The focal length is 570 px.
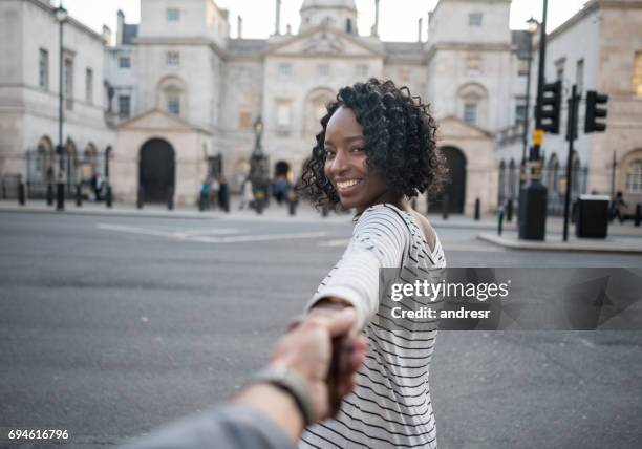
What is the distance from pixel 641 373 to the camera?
404 centimetres

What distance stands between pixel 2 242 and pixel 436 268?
39.9 ft

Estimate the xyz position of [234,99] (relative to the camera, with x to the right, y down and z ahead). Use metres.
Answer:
(-8.28, -11.99, 54.53)

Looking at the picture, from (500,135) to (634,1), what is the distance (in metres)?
30.7

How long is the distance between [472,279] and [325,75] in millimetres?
52459

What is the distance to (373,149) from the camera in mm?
1499

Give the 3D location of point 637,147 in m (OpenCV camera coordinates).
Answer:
(15.77, -3.84, 28.42)

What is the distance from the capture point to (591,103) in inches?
530

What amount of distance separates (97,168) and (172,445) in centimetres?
4413

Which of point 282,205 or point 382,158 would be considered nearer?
point 382,158

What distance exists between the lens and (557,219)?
1028 inches

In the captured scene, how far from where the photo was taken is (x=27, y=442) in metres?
3.06

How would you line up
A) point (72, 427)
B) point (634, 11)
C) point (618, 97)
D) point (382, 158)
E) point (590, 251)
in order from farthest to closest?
point (618, 97) → point (634, 11) → point (590, 251) → point (72, 427) → point (382, 158)

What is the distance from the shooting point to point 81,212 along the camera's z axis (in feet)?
68.9

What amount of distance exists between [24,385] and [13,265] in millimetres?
5578

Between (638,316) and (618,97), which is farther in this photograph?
(618,97)

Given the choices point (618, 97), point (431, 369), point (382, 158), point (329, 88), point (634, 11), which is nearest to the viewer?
point (382, 158)

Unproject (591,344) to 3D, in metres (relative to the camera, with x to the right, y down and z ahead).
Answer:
(2.53, 1.12, 5.33)

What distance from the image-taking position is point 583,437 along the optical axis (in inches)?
133

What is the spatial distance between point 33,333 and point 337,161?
15.6 feet

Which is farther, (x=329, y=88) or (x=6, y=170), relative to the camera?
(x=329, y=88)

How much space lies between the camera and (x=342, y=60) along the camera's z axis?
170 ft

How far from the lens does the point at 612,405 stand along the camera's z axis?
3.85m
